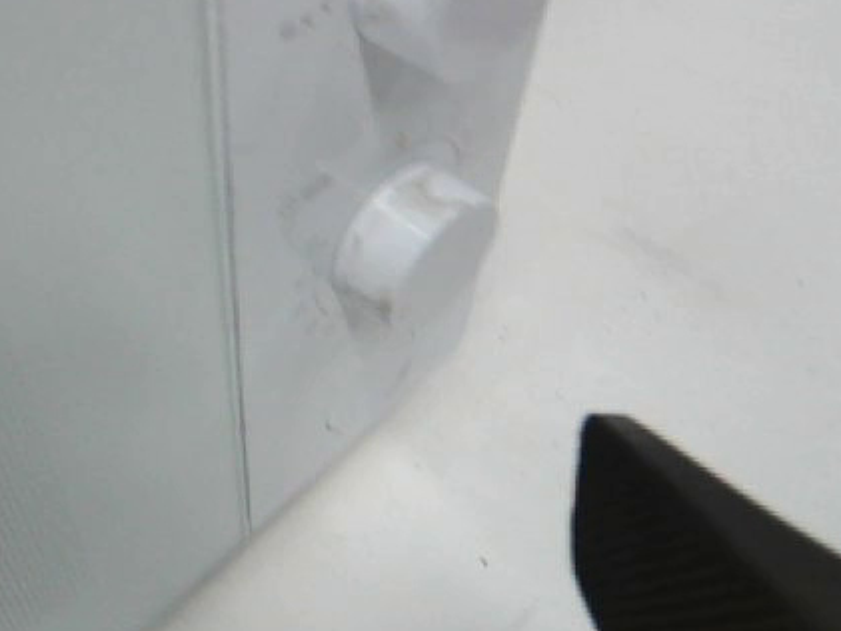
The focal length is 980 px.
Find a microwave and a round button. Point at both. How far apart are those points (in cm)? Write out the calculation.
Microwave: pixel (80, 124), depth ≈ 16.8 cm
Round button: pixel (414, 246), depth ≈ 25.0 cm
Difference across the image ≈ 7.2 cm
Depth difference = 25.0 - 16.8 = 8.2 cm
Distance = √(difference across the image² + depth difference²) = √(7.2² + 8.2²) = 10.9 cm
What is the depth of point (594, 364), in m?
0.371
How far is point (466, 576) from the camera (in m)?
0.317
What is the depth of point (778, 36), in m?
0.515
